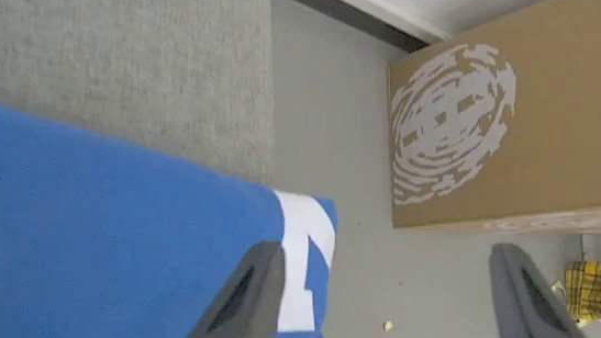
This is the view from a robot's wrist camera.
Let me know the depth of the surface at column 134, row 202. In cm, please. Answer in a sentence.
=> Looking through the camera, the surface at column 134, row 202 is about 16 cm away.
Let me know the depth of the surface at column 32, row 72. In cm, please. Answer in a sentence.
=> Looking through the camera, the surface at column 32, row 72 is about 16 cm away.
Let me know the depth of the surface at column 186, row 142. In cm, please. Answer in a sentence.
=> Looking through the camera, the surface at column 186, row 142 is about 18 cm away.
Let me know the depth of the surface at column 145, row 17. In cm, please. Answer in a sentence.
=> Looking through the camera, the surface at column 145, row 17 is about 18 cm away.
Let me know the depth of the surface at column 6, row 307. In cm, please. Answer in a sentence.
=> Looking through the camera, the surface at column 6, row 307 is about 14 cm away.
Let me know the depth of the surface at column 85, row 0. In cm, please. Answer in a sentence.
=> Looking through the camera, the surface at column 85, row 0 is about 17 cm away.
